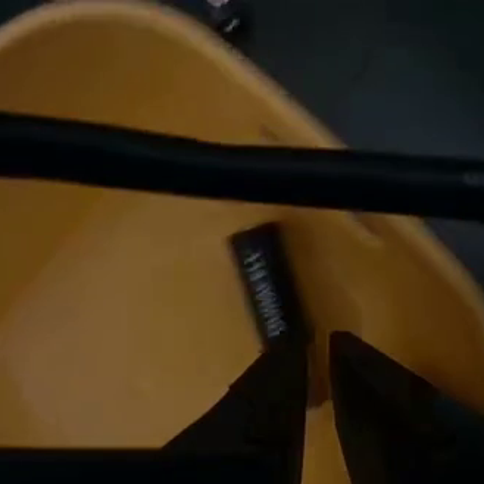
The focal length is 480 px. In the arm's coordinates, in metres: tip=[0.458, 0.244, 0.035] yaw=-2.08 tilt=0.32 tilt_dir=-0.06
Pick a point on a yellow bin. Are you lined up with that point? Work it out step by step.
Yellow bin: pixel (18, 294)
Going straight down, the gripper lands at: (319, 331)
Gap right in the image ≈ -0.078 m
Gap up in the image ≈ 0.011 m
Image right, in the arm's axes = (cos(yaw), sin(yaw)) = (cos(-2.08), sin(-2.08)) = (-0.487, -0.873)
Image up, in the arm's axes = (-sin(yaw), cos(yaw)) = (0.873, -0.487)
Move = gap right · image right + gap up · image up = -0.078 · (-0.487, -0.873) + 0.011 · (0.873, -0.487) = (0.048, 0.063) m
Goal = tip + move = (0.458, 0.244) + (0.048, 0.063) = (0.506, 0.307) m
Length of the move = √(0.048² + 0.063²) = 0.079 m
Lined up (within 0.02 m)? 0.079 ≥ 0.02, so no
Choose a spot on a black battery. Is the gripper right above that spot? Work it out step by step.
Black battery: pixel (268, 287)
Going straight down, the gripper lands at: (319, 331)
Gap right in the image ≈ -0.011 m
Gap up in the image ≈ 0.014 m
Image right, in the arm's axes = (cos(yaw), sin(yaw)) = (cos(-2.08), sin(-2.08)) = (-0.487, -0.873)
Image up, in the arm's axes = (-sin(yaw), cos(yaw)) = (0.873, -0.487)
Move = gap right · image right + gap up · image up = -0.011 · (-0.487, -0.873) + 0.014 · (0.873, -0.487) = (0.018, 0.003) m
Goal = tip + move = (0.458, 0.244) + (0.018, 0.003) = (0.476, 0.247) m
Length of the move = √(0.018² + 0.003²) = 0.018 m
Lined up (within 0.02 m)? 0.018 < 0.02, so yes
